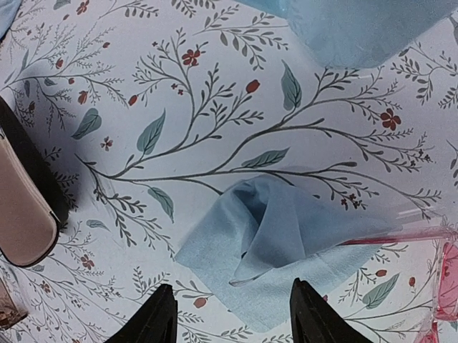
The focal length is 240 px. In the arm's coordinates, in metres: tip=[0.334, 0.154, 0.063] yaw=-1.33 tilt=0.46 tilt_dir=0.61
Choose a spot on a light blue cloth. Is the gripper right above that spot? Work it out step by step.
Light blue cloth: pixel (265, 218)
Spot straight below the gripper: (247, 253)
Gap right in the picture ≈ 0.011 m
Gap up in the picture ≈ 0.024 m
Picture right, in the arm's axes = (cos(yaw), sin(yaw)) = (cos(-1.33), sin(-1.33)) = (0.238, -0.971)
Picture up, in the arm's axes = (-sin(yaw), cos(yaw)) = (0.971, 0.238)
Move = gap right · picture right + gap up · picture up = 0.011 · (0.238, -0.971) + 0.024 · (0.971, 0.238) = (0.026, -0.005) m
New position = tip + move = (0.334, 0.154) + (0.026, -0.005) = (0.360, 0.149) m
Distance to move = √(0.026² + (-0.005)²) = 0.026 m
Lined up (within 0.02 m)? 0.026 ≥ 0.02, so no
